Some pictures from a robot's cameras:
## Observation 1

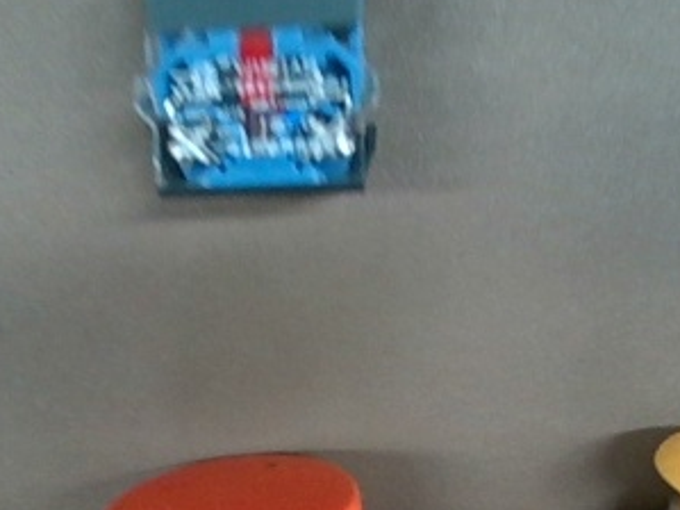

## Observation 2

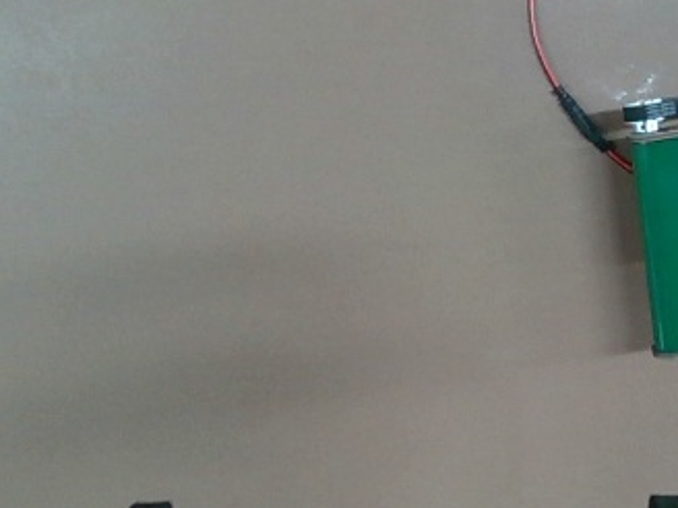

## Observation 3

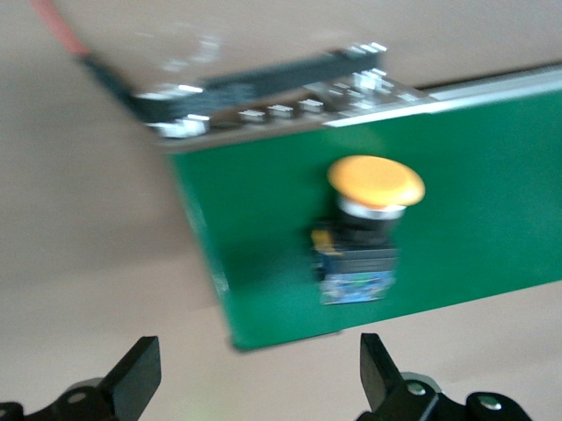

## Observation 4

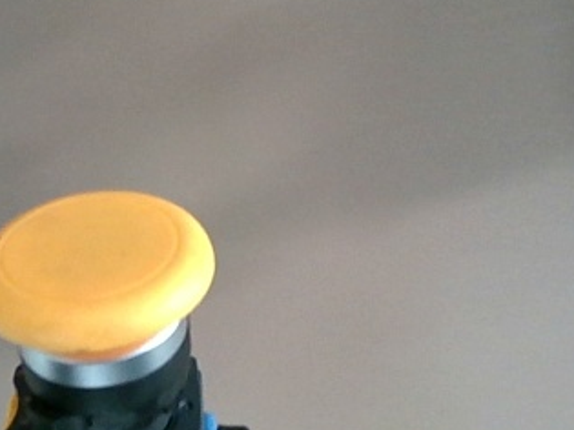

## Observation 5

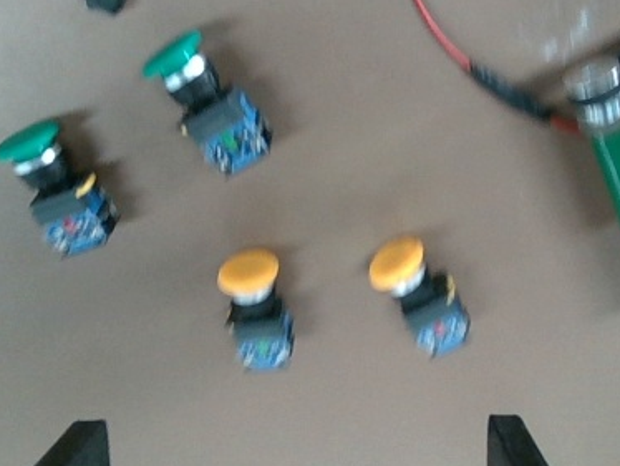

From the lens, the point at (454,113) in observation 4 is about 224 mm away.
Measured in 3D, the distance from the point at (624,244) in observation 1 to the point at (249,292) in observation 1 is 70 mm.
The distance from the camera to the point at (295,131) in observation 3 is 161 mm.
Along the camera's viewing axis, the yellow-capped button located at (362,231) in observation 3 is 182 mm out.
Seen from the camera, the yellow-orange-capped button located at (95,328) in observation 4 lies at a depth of 97 mm.
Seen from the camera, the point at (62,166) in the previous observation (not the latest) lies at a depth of 210 mm.
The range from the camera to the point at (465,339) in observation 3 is 402 mm.
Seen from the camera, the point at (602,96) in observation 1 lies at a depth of 163 mm.
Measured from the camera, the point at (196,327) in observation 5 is 468 mm away.
